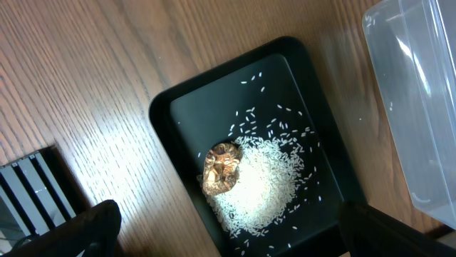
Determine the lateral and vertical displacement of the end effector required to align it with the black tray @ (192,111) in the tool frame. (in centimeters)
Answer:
Move the gripper 4.5 cm to the left and 3.4 cm down.
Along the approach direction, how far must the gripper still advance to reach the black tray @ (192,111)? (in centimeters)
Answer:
The black tray @ (192,111): 19.4 cm.
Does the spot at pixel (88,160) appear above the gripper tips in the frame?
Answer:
Yes.
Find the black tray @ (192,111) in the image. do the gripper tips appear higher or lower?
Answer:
In the image, the gripper tips appear lower than the black tray @ (192,111).
